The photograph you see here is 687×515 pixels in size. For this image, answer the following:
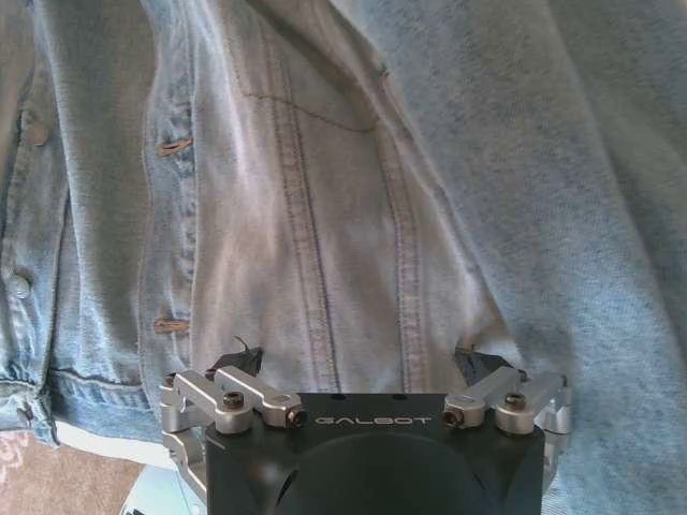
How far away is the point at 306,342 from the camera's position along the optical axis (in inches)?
7.70

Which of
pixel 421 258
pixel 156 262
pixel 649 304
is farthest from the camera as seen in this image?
pixel 156 262

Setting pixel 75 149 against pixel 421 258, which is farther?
pixel 75 149

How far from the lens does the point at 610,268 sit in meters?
0.15

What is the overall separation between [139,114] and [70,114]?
0.149 ft

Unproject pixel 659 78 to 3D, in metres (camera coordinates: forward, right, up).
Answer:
(0.176, 0.137, 0.078)

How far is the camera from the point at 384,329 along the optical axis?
195 mm

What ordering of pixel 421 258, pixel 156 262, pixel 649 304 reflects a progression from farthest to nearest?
1. pixel 156 262
2. pixel 421 258
3. pixel 649 304

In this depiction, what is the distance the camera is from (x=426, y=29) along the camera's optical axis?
0.17 meters

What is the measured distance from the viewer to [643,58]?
179 mm

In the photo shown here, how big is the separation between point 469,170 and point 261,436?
12.7 cm

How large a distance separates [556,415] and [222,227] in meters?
0.18

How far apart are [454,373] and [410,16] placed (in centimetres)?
15.6

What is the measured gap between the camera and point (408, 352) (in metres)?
0.19

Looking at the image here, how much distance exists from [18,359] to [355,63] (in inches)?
12.31

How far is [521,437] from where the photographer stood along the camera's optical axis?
0.376 ft

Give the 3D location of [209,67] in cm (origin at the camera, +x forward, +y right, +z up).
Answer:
(24.6, -7.6, 11.4)

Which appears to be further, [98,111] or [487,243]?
[98,111]

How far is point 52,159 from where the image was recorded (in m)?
0.30

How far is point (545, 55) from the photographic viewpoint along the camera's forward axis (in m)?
0.15

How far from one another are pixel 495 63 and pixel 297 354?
0.15 metres

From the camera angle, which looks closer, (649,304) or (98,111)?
(649,304)

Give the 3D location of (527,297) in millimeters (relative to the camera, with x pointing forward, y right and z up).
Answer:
(168, 77, -15)
